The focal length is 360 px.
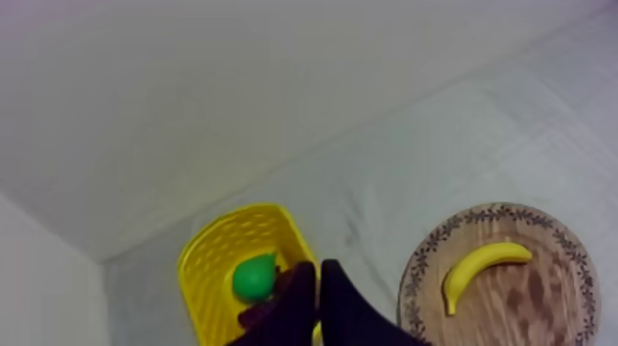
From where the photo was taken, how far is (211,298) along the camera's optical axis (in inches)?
20.35

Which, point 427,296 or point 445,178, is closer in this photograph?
point 427,296

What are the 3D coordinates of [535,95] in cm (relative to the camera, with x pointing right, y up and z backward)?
(48.4, 17.3, -63.2)

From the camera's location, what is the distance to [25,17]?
345mm

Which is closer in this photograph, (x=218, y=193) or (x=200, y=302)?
(x=200, y=302)

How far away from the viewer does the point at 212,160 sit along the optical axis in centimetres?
61.9

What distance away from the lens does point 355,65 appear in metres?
0.59

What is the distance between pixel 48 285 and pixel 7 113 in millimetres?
299

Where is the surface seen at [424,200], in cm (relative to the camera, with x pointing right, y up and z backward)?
(19.8, -4.1, -58.8)

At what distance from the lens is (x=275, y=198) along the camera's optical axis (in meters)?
0.68

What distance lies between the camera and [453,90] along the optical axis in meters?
0.70

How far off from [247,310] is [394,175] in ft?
1.14

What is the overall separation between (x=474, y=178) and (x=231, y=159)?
17.16 inches

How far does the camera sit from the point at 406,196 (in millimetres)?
604

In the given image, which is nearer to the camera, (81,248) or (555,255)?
(555,255)

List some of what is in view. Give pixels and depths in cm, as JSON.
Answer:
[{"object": "banana", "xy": [473, 263], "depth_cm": 47.6}, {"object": "board", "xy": [543, 298], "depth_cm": 42.2}, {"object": "basket", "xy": [212, 263], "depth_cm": 54.0}, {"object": "pear", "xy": [254, 277], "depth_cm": 53.8}]

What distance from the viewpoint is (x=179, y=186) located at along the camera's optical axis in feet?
2.06

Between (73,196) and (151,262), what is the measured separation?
0.709 ft
